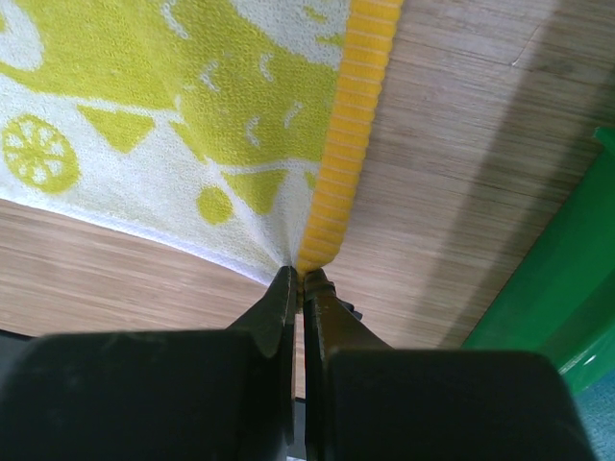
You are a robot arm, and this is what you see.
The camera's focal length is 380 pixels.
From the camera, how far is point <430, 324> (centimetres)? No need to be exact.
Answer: around 19 centimetres
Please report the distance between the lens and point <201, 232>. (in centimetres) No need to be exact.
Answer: around 16 centimetres
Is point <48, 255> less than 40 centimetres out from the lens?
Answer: yep
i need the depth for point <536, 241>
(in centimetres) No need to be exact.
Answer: around 15 centimetres
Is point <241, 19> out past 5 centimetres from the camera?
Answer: yep
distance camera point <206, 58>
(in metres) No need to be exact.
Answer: around 0.12 metres
